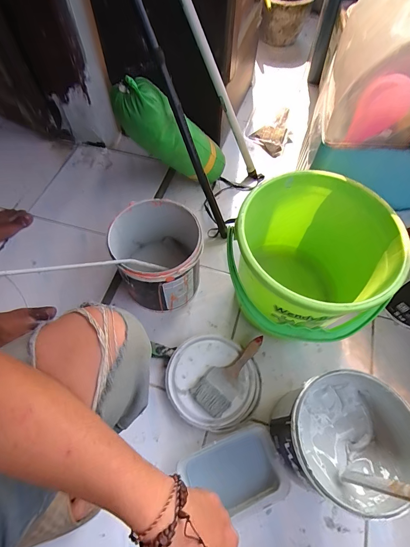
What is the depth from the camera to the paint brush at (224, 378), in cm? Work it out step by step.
Opposite edges: (263, 336), (199, 406)
Physical size parallel to the image plane ≈ 18.7 cm
Size in pixels = √((263 - 199)² + (406 - 336)²) = 95 px
Focal length ≈ 290 px
Distance = focal length × physical size / size in pixels = 290 × 18.7 / 95 = 57.1 cm
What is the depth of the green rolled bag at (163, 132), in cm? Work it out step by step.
Opposite edges: (113, 85), (214, 183)
Physical size parallel to the image plane ≈ 33.7 cm
Size in pixels = √((214 - 113)² + (183 - 85)²) = 141 px
Distance = focal length × physical size / size in pixels = 290 × 33.7 / 141 = 69.3 cm
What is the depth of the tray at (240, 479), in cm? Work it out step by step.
Opposite edges: (181, 477), (269, 434)
Physical size parallel to the image plane ≈ 17.0 cm
Size in pixels = √((269 - 181)² + (477 - 434)²) = 98 px
Distance = focal length × physical size / size in pixels = 290 × 17.0 / 98 = 50.3 cm
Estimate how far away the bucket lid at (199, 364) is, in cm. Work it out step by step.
Opposite edges: (164, 384), (261, 384)
Physical size parallel to the image plane ≈ 19.2 cm
Size in pixels = 261 - 164 = 97 px
Distance = focal length × physical size / size in pixels = 290 × 19.2 / 97 = 57.4 cm
